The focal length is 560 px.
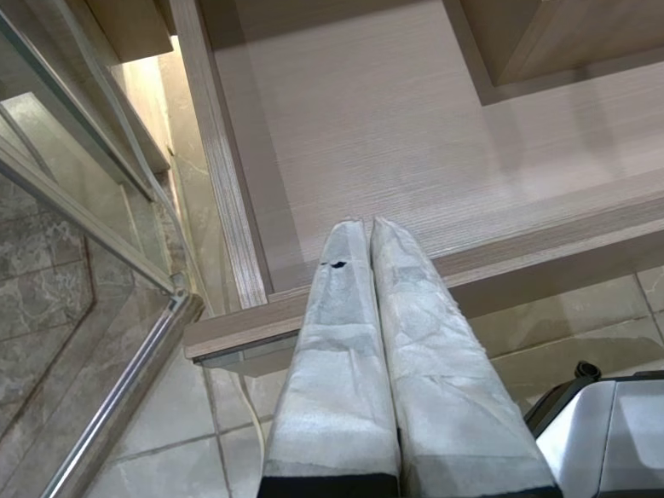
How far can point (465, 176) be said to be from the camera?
0.492m

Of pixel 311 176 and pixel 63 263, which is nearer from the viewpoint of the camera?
pixel 311 176

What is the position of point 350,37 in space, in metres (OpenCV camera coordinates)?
(0.017, -0.196, 0.524)

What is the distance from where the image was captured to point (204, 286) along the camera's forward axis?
0.704 m

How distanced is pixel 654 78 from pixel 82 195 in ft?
1.680

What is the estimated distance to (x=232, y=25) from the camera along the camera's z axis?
52.5 centimetres

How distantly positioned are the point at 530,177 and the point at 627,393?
0.196 m

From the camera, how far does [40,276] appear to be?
686 millimetres

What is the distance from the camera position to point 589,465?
1.454ft

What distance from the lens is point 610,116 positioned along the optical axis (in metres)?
0.512

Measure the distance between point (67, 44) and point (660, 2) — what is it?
1.581ft

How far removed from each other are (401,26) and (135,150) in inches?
12.50

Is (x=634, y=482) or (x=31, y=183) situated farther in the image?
(x=634, y=482)

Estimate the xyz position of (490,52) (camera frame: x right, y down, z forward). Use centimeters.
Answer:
(14.0, -17.4, 50.4)

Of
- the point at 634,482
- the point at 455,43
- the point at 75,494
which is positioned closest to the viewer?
the point at 634,482

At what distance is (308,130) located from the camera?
1.639 feet

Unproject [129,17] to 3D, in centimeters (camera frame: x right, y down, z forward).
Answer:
(-19.0, -21.7, 52.4)

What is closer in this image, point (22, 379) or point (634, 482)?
point (634, 482)

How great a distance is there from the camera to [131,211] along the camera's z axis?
1.902 feet

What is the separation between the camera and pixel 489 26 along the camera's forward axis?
1.611 ft

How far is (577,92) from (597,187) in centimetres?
9.1

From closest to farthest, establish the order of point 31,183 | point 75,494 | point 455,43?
point 31,183
point 455,43
point 75,494

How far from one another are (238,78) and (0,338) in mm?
437
